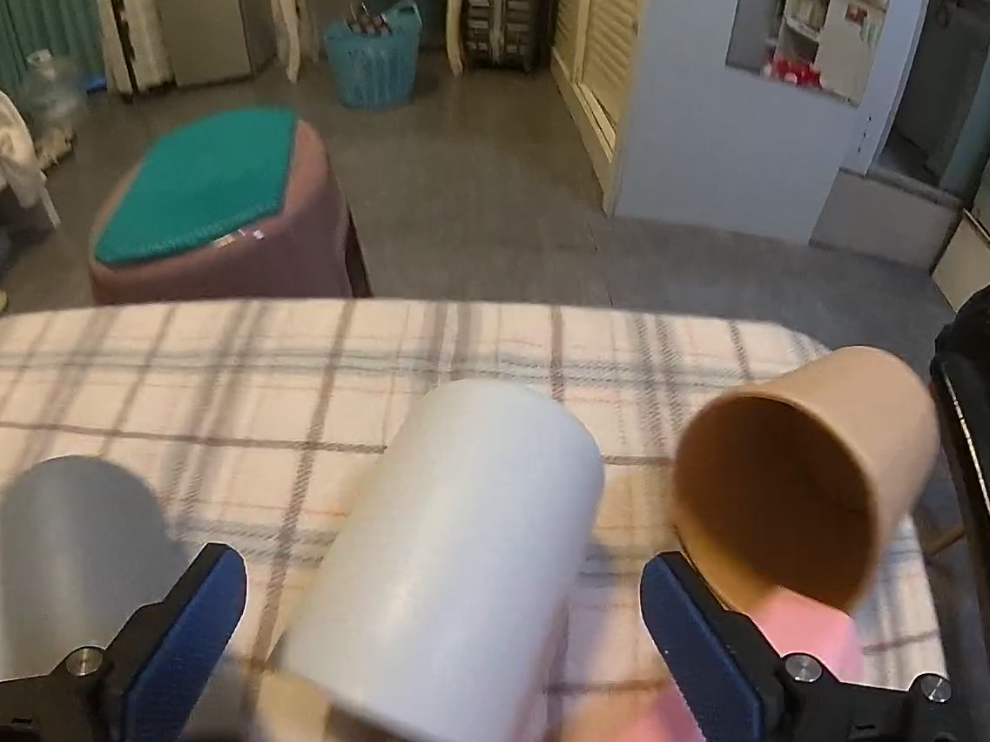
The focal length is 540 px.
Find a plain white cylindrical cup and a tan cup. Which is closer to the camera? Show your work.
Plain white cylindrical cup: at (424, 625), depth ≈ 11.0 cm
Tan cup: at (801, 472), depth ≈ 20.2 cm
Comparison: 11.0 < 20.2
Answer: plain white cylindrical cup
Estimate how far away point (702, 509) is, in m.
0.19
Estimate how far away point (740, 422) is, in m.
0.17
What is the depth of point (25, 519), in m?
0.13
